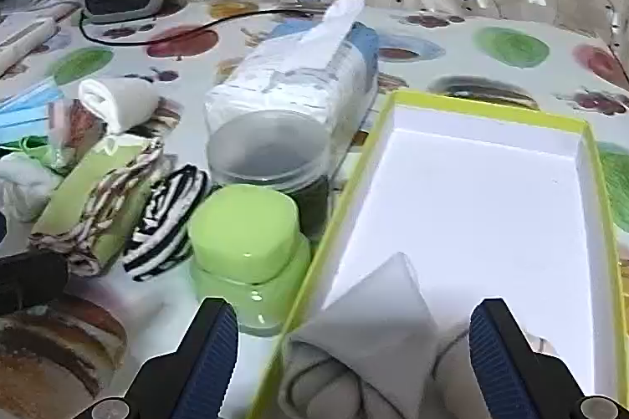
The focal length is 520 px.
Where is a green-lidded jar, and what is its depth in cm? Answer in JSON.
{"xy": [252, 252], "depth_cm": 21.5}
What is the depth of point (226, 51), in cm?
52.1
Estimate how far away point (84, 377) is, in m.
0.222
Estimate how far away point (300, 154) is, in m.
0.272
